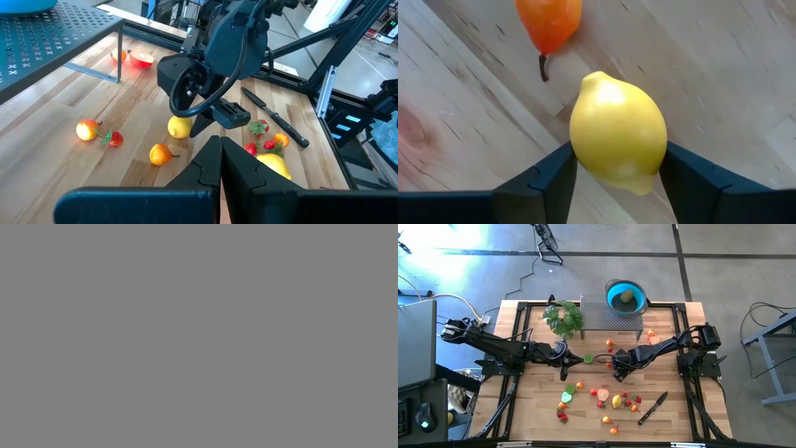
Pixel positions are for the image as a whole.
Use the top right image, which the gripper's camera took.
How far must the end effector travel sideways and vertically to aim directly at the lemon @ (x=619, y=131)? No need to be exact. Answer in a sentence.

The sideways and vertical offset from the gripper's axis to the lemon @ (x=619, y=131) is 0 cm left and 2 cm up.

